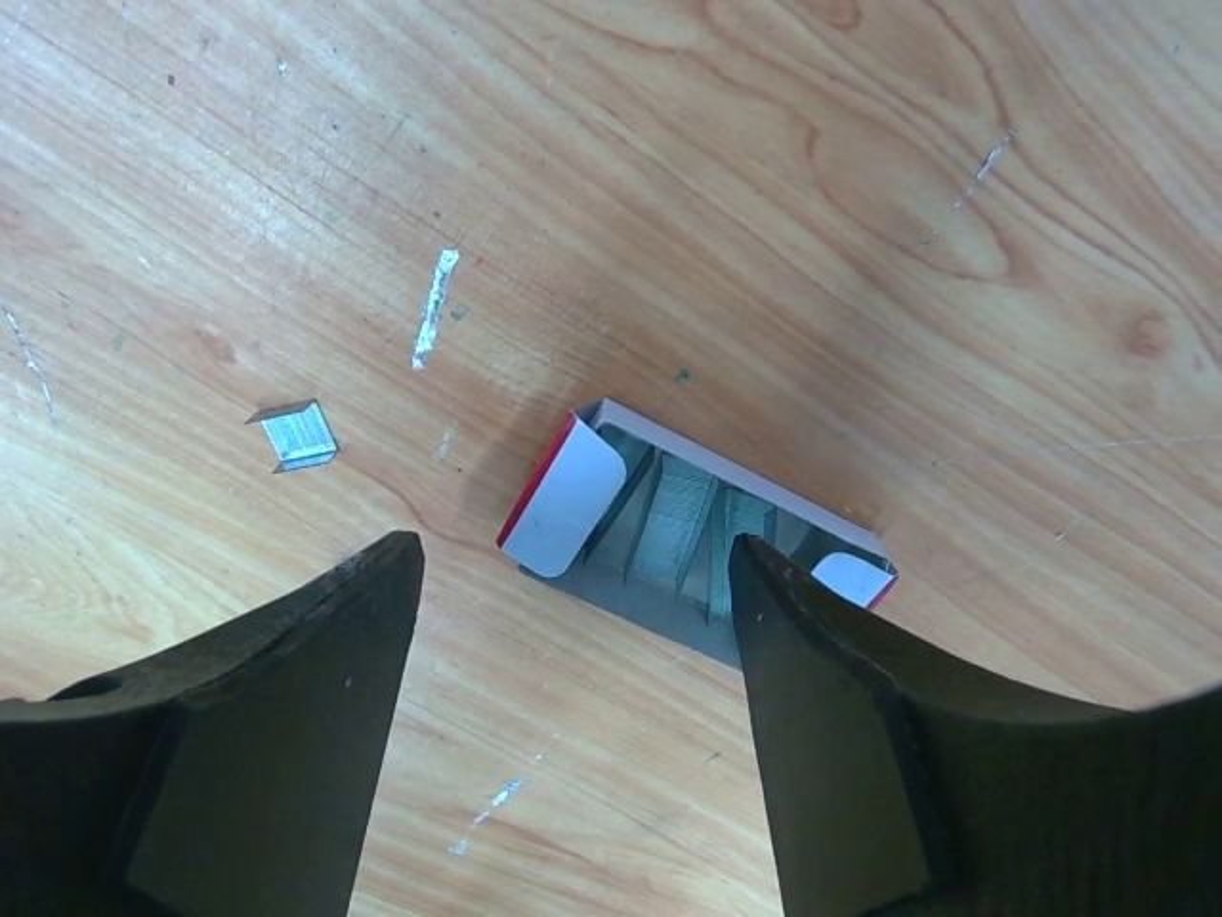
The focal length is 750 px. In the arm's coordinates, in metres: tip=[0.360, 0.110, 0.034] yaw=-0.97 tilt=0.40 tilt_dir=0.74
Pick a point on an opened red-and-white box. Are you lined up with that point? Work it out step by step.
Opened red-and-white box: at (711, 541)
Spot straight below the gripper: (573, 551)
Error right in the image ≈ 0.028 m
Error up in the image ≈ -0.003 m
Image right, in the arm's axes = (cos(yaw), sin(yaw)) = (cos(-0.97), sin(-0.97)) = (0.565, -0.825)
Image up, in the arm's axes = (-sin(yaw), cos(yaw)) = (0.825, 0.565)
Move = error right × image right + error up × image up = 0.028 × (0.565, -0.825) + (-0.003) × (0.825, 0.565) = (0.013, -0.025) m
Goal = tip + move = (0.360, 0.110) + (0.013, -0.025) = (0.373, 0.085) m
Length of the move = √(0.013² + (-0.025)²) = 0.028 m
Lined up (within 0.02 m)? 0.028 ≥ 0.02, so no
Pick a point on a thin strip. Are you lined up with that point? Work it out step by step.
Thin strip: at (436, 306)
Spot straight below the gripper: (573, 551)
Error right in the image ≈ -0.028 m
Error up in the image ≈ 0.044 m
Image right, in the arm's axes = (cos(yaw), sin(yaw)) = (cos(-0.97), sin(-0.97)) = (0.565, -0.825)
Image up, in the arm's axes = (-sin(yaw), cos(yaw)) = (0.825, 0.565)
Move = error right × image right + error up × image up = -0.028 × (0.565, -0.825) + 0.044 × (0.825, 0.565) = (0.020, 0.048) m
Goal = tip + move = (0.360, 0.110) + (0.020, 0.048) = (0.380, 0.158) m
Length of the move = √(0.020² + 0.048²) = 0.052 m
Lined up (within 0.02 m)? 0.052 ≥ 0.02, so no
